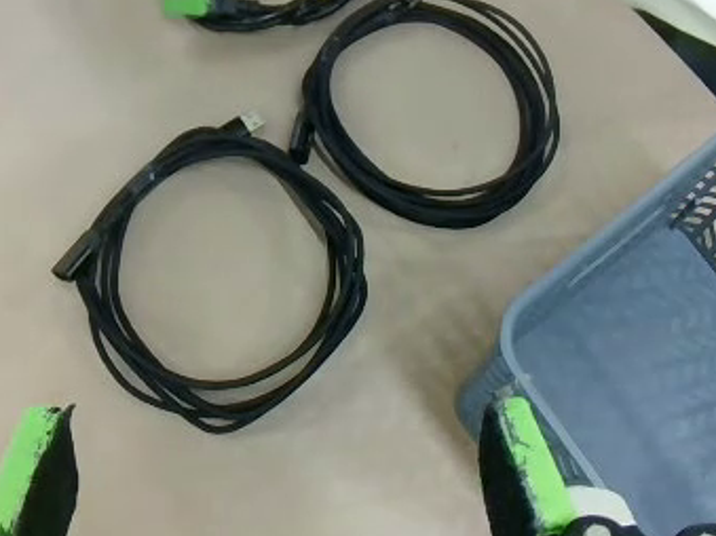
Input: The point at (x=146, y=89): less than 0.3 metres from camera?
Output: no
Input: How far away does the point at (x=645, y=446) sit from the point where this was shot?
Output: 0.430 metres
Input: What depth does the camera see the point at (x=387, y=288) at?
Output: 0.449 metres
